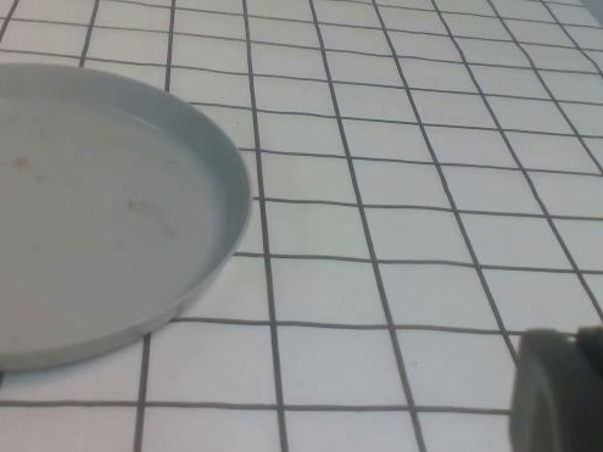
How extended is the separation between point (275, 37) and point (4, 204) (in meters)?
0.230

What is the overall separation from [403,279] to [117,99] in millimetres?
173

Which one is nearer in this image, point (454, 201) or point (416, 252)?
point (416, 252)

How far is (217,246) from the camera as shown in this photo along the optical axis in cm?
31.6

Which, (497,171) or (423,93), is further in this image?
(423,93)

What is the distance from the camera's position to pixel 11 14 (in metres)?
0.460

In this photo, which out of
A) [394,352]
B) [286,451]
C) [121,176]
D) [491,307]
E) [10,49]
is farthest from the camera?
[10,49]

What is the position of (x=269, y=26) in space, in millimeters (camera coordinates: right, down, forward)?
(-21, -133, 497)

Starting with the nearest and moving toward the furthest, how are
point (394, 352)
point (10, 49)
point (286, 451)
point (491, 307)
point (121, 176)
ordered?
point (286, 451) < point (394, 352) < point (491, 307) < point (121, 176) < point (10, 49)

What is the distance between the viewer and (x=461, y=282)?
0.326 meters

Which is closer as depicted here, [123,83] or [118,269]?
[118,269]

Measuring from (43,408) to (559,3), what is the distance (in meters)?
0.514

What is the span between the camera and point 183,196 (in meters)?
0.340

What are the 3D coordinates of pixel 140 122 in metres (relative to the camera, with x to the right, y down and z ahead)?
(-0.081, -0.052, 0.376)

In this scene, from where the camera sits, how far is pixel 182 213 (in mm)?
330

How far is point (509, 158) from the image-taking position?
410 millimetres

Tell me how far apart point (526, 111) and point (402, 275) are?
184 millimetres

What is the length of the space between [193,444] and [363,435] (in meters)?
0.059

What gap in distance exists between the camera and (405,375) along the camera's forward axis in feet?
0.920

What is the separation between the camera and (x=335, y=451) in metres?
0.250

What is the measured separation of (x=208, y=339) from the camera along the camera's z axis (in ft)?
0.922

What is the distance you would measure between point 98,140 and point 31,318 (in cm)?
11.8

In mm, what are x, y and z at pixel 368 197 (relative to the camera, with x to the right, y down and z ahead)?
(33, -14, 365)
